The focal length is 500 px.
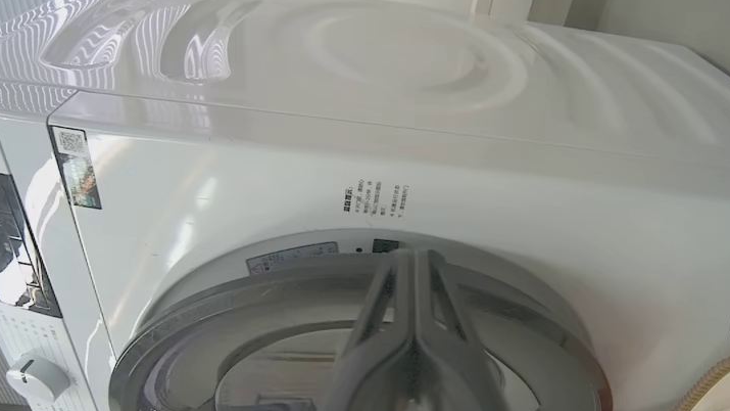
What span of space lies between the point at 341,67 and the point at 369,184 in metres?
0.188

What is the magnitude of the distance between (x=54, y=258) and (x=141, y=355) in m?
0.115

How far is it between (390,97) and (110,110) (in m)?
0.232

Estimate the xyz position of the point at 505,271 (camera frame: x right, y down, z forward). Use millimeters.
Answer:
(117, 55, 408)

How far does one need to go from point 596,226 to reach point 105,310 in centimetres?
43.2

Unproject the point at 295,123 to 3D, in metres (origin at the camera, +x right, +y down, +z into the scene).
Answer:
(-0.056, -0.066, 0.411)

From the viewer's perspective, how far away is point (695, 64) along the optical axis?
0.693 m

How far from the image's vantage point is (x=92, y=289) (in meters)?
0.446

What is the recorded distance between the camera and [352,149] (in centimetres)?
38.6

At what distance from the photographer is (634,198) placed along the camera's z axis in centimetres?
38.4

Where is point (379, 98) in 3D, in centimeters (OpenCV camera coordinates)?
(1.3, -9.9, 46.9)

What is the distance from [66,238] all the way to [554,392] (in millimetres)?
439

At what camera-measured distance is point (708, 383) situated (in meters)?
0.462

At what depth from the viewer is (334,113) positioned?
434 mm

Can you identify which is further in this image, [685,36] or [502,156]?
[685,36]

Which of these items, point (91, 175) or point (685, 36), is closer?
point (91, 175)

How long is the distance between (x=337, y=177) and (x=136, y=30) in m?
0.314

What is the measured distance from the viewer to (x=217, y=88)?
44.7 cm

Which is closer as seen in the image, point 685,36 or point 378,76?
point 378,76

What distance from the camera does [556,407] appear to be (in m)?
0.449

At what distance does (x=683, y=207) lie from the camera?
38.5 centimetres
